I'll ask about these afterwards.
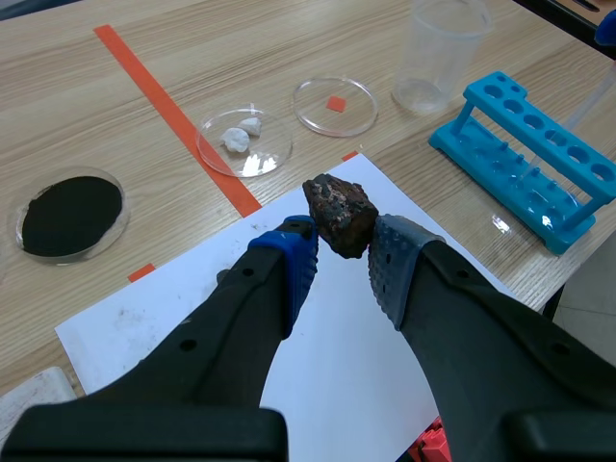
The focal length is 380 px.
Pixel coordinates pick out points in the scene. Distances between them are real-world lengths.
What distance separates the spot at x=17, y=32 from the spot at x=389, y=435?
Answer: It comes to 56cm.
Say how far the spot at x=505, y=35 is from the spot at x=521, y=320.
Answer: Best guess: 58cm.
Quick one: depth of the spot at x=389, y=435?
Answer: 25cm from the camera.
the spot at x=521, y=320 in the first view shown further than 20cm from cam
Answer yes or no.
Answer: No.
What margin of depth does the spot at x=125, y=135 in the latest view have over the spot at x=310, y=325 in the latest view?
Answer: Estimated 8cm.
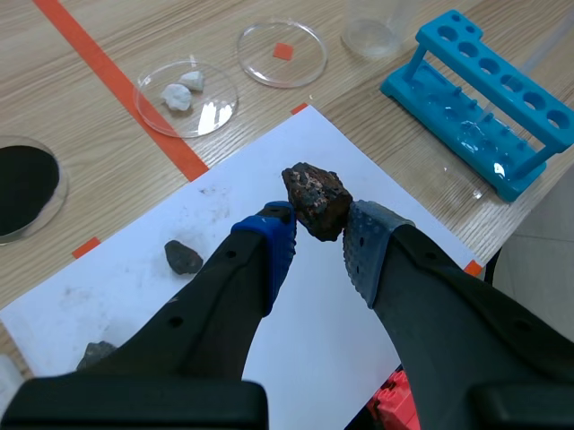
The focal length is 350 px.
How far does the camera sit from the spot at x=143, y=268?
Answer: Depth: 26cm.
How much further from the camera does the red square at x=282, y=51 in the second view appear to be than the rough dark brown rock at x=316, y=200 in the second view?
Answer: 22cm, approximately.
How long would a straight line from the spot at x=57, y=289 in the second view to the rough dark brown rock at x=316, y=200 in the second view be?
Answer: Around 21cm.
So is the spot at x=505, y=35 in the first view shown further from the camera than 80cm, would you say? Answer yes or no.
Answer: No.
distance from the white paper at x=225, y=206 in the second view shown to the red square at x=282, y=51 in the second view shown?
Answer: About 19cm.
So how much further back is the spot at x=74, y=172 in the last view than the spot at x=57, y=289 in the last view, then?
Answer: It's 4cm farther away.
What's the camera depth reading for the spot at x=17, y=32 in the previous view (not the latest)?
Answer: Around 43cm.
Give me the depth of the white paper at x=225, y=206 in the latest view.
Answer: The depth is 29cm.
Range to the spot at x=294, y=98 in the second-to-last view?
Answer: Estimated at 41cm.
